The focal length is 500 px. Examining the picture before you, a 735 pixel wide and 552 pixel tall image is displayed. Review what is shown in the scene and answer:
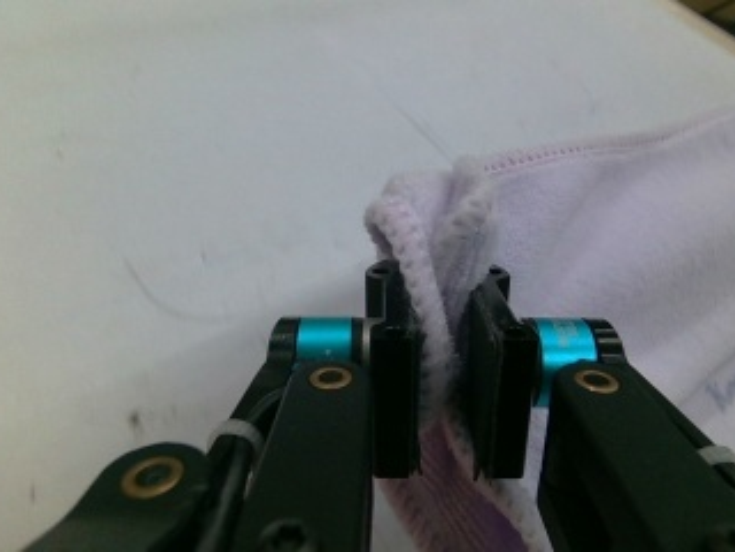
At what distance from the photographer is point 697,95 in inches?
13.21

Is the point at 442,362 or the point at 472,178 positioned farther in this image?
the point at 472,178

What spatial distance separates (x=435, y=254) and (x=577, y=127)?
0.716ft

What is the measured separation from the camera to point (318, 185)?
0.679 feet

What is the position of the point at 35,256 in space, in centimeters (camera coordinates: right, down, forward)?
(-10.6, -0.6, 16.2)

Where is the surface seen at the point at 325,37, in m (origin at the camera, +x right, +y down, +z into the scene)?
(-0.023, -0.132, 0.277)

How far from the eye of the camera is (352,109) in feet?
0.797

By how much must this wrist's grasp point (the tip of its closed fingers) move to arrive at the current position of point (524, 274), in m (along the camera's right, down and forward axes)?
(0.031, -0.008, 0.027)

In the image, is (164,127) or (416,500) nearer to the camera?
(416,500)

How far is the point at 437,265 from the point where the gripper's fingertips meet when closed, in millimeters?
15

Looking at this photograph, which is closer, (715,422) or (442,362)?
(442,362)

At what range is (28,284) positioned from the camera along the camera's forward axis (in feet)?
0.512

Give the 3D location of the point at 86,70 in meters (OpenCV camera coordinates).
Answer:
(-0.123, -0.090, 0.221)

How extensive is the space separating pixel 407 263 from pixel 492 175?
55 mm

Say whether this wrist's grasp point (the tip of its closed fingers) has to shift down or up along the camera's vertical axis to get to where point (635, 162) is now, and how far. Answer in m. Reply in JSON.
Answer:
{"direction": "up", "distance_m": 0.047}

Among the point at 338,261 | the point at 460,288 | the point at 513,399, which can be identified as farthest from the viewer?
the point at 338,261

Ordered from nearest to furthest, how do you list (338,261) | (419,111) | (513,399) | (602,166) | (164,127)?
(513,399)
(602,166)
(338,261)
(164,127)
(419,111)

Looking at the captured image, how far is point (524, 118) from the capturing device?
27.1 cm

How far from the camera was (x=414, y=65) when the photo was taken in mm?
279

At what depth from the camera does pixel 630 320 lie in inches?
6.39

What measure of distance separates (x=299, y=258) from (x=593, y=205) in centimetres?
10.2

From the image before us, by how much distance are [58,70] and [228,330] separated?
14.9cm

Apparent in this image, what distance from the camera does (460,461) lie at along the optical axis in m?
0.091

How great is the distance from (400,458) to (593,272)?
0.342 feet

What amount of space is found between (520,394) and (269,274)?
0.378 ft

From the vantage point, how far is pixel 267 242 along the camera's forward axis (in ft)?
0.605

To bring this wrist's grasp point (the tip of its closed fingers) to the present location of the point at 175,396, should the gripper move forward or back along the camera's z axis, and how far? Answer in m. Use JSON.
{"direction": "forward", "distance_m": 0.031}
